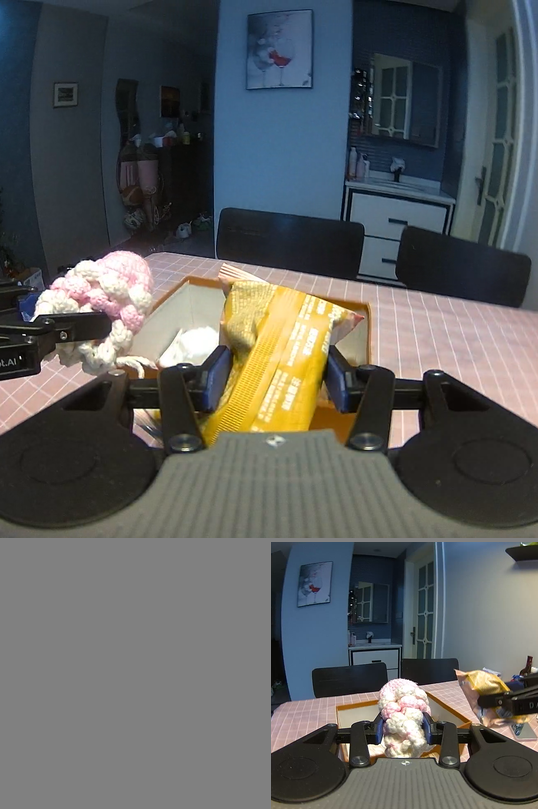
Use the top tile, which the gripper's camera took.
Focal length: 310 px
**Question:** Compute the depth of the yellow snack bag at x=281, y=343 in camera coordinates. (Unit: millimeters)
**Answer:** Approximately 125 millimeters

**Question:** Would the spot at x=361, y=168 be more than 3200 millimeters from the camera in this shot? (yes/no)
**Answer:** No

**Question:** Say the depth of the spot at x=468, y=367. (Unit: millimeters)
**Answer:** Approximately 452 millimeters

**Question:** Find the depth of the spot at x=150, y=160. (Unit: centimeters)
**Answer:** Approximately 278.3 centimeters

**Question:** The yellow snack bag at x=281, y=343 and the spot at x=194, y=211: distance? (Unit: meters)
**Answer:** Approximately 3.517 meters

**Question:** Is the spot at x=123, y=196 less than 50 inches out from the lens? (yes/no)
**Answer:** No

